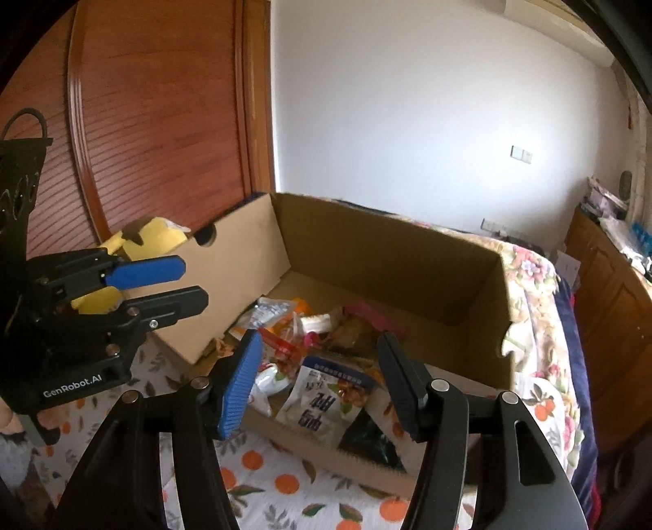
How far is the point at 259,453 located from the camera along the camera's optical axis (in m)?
0.18

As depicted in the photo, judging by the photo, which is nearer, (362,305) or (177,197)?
(362,305)

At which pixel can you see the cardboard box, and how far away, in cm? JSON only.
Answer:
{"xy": [387, 261], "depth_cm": 29.7}

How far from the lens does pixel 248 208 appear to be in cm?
30.0

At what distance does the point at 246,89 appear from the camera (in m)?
0.84

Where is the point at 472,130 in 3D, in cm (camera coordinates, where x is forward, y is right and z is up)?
(126.2, 103.4, 94.2)

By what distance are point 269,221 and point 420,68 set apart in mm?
1702

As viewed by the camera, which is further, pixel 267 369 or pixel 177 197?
pixel 177 197

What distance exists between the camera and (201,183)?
0.85 metres

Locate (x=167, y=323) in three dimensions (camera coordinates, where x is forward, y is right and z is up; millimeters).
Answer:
(115, -81, -28)

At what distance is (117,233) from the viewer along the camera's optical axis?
1.634 feet

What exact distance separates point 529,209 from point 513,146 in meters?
0.48

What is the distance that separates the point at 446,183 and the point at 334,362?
177.8cm

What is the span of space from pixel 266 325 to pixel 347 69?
188.9 cm

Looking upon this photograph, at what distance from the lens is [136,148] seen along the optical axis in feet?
1.81

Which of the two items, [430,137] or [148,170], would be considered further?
[430,137]

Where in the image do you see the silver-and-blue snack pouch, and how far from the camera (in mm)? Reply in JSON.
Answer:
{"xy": [322, 404], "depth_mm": 189}

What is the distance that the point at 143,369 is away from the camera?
23.7 centimetres

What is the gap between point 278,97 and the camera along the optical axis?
5.646 ft
